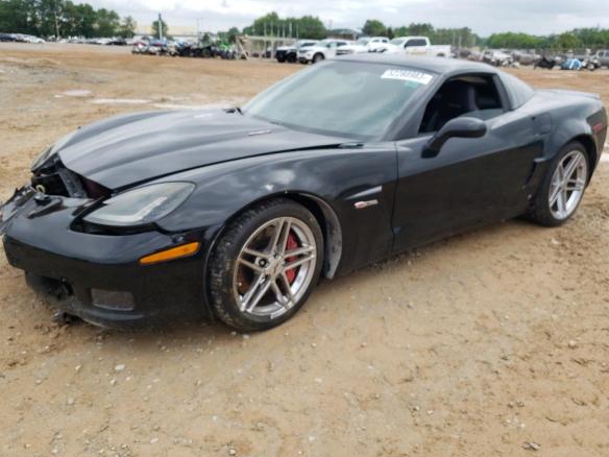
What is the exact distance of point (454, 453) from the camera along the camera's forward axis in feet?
7.02

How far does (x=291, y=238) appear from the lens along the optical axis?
2883 millimetres

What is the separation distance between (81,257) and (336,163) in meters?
1.32

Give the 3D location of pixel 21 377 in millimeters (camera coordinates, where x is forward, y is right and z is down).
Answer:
(2440, -1245, 654)

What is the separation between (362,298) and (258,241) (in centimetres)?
79

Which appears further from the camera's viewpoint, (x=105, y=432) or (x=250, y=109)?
(x=250, y=109)

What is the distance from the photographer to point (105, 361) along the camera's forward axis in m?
2.56

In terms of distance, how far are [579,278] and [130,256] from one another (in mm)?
2835

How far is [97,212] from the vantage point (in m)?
2.47

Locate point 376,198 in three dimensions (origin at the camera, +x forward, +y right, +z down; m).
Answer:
(3.03, 0.39, -0.16)

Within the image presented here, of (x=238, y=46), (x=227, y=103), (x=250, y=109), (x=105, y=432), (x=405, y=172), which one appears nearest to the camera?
(x=105, y=432)

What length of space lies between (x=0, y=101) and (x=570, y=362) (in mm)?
11258

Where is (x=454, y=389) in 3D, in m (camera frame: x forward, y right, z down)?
(2.49, 0.67, 0.72)

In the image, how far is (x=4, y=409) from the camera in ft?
7.37

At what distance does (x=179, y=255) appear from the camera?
240 cm

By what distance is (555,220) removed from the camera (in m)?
4.41

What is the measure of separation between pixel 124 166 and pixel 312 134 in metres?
1.07

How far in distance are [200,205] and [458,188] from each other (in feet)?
5.71

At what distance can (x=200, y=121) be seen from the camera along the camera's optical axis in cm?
353

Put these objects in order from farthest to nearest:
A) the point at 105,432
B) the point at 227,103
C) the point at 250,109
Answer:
the point at 227,103
the point at 250,109
the point at 105,432

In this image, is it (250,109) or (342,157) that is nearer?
(342,157)

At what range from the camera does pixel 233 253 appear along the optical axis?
8.28 feet
